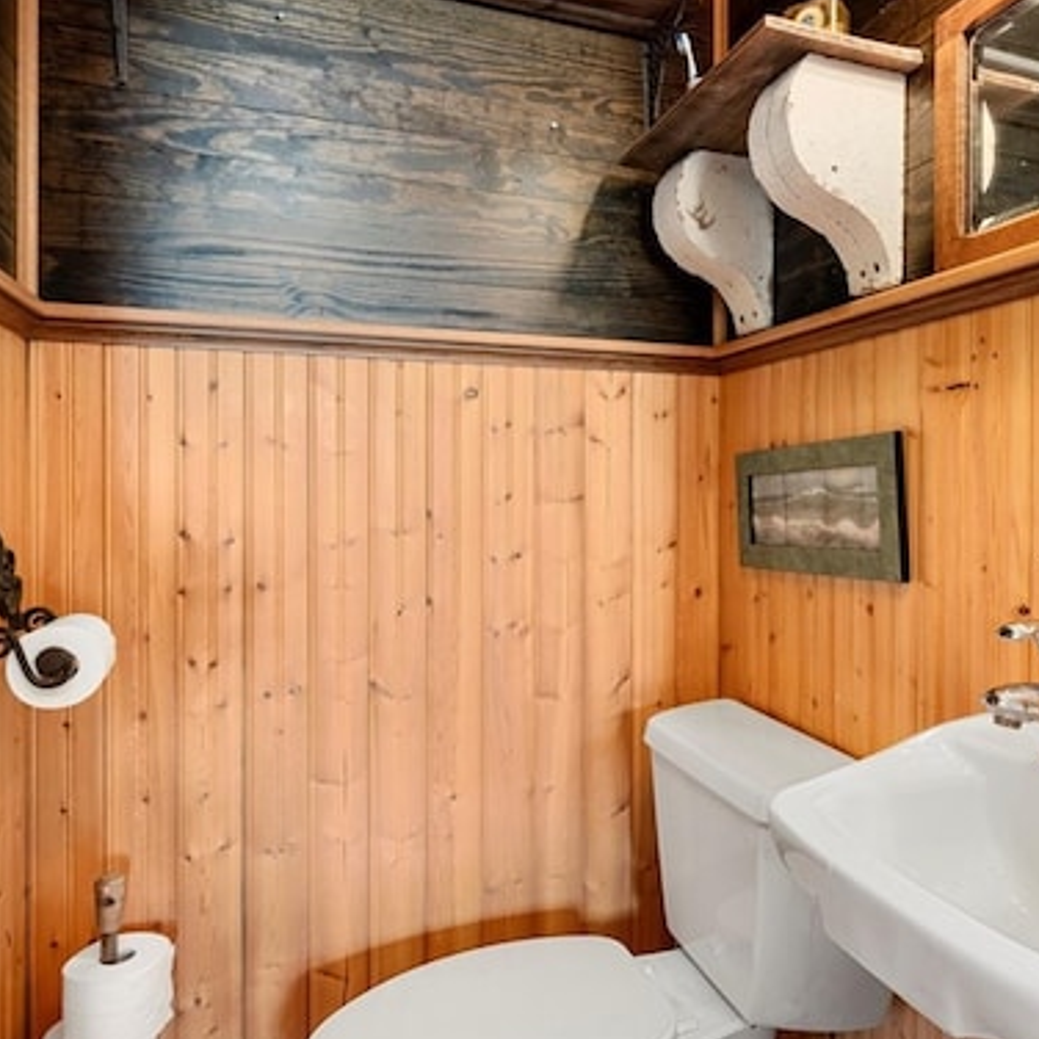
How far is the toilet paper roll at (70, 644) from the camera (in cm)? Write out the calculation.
Opposite edges: (3, 660), (116, 660)
Actual span ≈ 15.8 cm
Apparent span = 116 − 3 = 113 px
Focal length ≈ 850 px
Distance from the camera = focal length × actual span / apparent span = 850 × 15.8 / 113 = 118.8 cm
